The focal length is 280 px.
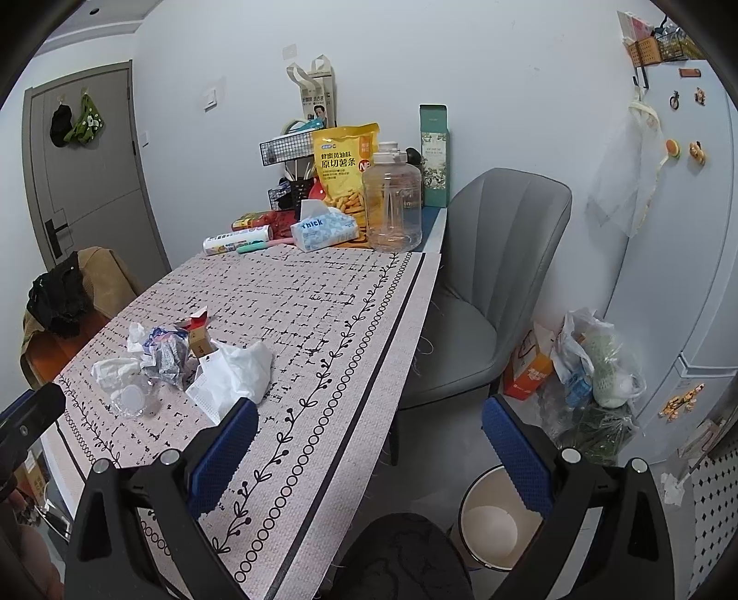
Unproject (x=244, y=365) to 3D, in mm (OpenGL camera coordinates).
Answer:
(-134, -52, -281)

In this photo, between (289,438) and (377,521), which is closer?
(289,438)

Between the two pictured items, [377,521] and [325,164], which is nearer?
[377,521]

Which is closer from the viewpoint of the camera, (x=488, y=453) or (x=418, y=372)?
(x=418, y=372)

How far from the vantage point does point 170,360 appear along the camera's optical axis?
282 mm

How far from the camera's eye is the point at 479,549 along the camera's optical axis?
19.10 inches

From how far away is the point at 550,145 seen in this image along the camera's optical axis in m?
0.67

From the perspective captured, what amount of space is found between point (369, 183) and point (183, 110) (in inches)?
53.80

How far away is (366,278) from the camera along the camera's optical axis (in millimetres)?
498

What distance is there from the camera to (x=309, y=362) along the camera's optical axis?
1.101 feet

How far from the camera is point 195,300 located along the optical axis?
1.606 ft

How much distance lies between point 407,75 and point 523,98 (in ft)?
1.28

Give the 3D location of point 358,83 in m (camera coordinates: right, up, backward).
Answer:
(-0.037, 0.823, -0.748)

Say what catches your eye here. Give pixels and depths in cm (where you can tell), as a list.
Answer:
- grey chair [488, 277]: 82.1 cm
- white bin [494, 522]: 53.7 cm
- mask [235, 374]: 27.3 cm
- fridge [682, 231]

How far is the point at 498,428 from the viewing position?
0.318 ft

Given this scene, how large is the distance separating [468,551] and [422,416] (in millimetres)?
718

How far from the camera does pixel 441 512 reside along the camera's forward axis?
2.458 feet

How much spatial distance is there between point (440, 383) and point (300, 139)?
87.7 centimetres
